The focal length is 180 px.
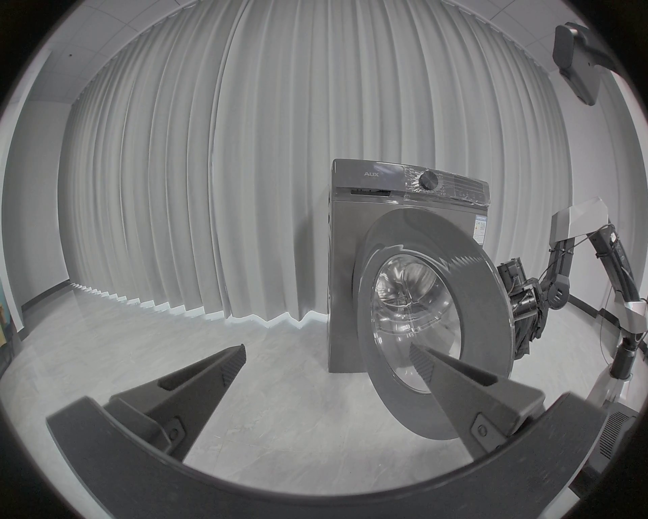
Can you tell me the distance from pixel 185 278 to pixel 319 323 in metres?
0.98

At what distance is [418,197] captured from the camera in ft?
1.60

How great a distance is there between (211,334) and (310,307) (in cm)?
65.8

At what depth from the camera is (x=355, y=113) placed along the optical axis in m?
0.81

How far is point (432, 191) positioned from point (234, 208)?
96.1cm

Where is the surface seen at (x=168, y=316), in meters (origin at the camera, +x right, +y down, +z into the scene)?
(-1.175, 0.431, 1.020)

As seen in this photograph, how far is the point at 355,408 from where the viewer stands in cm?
54.5

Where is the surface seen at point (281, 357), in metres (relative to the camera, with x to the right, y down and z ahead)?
(-0.214, 0.499, 0.806)

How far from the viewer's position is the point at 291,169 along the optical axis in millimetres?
823

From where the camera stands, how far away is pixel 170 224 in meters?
0.90

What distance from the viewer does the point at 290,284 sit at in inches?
40.54

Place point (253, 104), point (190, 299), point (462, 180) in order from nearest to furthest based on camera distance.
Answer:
point (462, 180), point (253, 104), point (190, 299)

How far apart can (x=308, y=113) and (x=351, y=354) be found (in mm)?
1256

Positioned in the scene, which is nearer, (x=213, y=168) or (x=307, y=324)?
(x=213, y=168)

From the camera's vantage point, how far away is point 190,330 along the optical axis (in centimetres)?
91.9

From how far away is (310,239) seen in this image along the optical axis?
100.1 cm

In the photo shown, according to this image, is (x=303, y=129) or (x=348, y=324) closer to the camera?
(x=348, y=324)

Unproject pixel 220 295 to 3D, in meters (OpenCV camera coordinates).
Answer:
(-0.689, 0.245, 1.057)

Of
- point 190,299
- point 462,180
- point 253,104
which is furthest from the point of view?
point 190,299

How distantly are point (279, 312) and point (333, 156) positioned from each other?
0.99m

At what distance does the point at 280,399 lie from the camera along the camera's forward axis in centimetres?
57.9

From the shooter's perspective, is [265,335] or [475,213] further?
[265,335]

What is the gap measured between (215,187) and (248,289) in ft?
2.11
